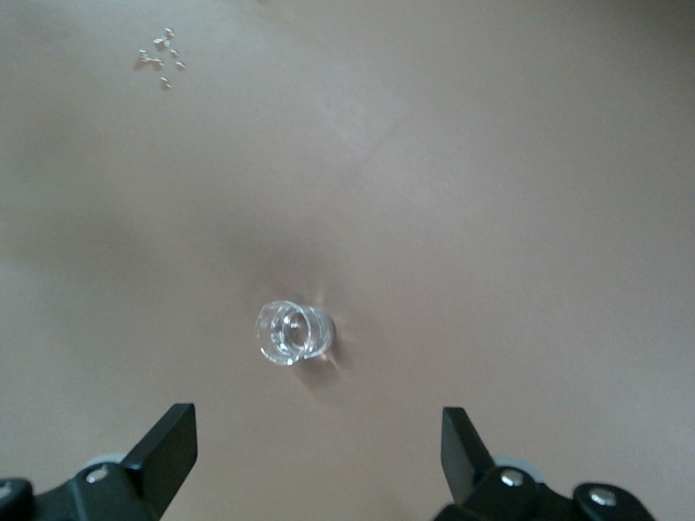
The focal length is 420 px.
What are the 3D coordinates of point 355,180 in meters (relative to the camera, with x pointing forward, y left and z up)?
(0.389, -0.005, 0.076)

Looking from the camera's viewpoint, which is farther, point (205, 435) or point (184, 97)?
point (184, 97)

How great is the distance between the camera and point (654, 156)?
0.318 meters

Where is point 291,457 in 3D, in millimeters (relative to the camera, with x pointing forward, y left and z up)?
(370, 52, -173)

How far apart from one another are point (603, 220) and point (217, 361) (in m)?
0.358

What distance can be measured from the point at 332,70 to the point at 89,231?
12.95 inches

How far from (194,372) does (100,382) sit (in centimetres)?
12.0

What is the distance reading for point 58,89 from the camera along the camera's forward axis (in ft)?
1.735

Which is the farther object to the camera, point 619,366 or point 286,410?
point 286,410

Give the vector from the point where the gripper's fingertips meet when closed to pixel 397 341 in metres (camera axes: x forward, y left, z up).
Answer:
(0.193, -0.051, -0.007)

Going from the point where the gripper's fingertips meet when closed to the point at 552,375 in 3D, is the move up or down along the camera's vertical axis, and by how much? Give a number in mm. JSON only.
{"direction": "down", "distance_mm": 26}

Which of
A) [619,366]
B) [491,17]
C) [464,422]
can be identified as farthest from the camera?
[491,17]

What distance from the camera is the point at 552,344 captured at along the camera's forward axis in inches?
12.65

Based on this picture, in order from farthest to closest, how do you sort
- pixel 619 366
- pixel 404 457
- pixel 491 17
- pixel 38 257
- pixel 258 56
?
1. pixel 38 257
2. pixel 258 56
3. pixel 491 17
4. pixel 404 457
5. pixel 619 366

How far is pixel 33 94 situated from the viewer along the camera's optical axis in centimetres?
54.1

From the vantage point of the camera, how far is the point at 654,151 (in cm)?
31.8

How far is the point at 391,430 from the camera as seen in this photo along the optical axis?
34.8 centimetres

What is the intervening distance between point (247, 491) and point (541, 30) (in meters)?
0.482

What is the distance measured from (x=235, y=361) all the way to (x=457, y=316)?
21.2cm

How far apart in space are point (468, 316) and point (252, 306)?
200 millimetres

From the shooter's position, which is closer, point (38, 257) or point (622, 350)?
point (622, 350)

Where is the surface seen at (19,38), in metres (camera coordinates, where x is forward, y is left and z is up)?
(0.565, 0.448, 0.303)

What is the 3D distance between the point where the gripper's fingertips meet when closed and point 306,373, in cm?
21.9

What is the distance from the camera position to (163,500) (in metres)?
0.124

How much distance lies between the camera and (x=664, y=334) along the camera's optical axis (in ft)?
0.985

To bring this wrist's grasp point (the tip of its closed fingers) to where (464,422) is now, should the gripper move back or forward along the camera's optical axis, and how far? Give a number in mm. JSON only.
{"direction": "back", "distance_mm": 29}

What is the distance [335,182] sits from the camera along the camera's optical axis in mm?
395
